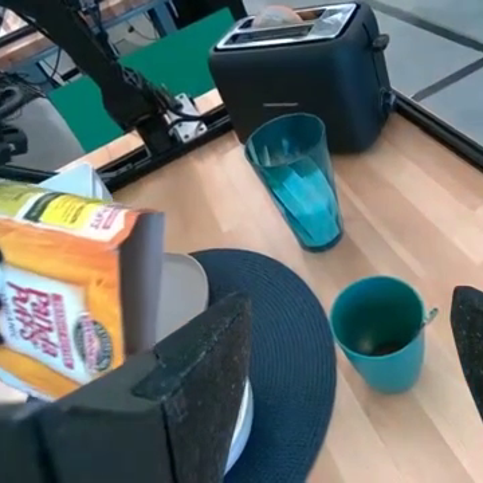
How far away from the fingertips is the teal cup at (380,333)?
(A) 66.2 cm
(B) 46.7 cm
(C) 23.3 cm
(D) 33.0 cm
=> D
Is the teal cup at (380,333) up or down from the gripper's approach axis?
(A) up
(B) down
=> B
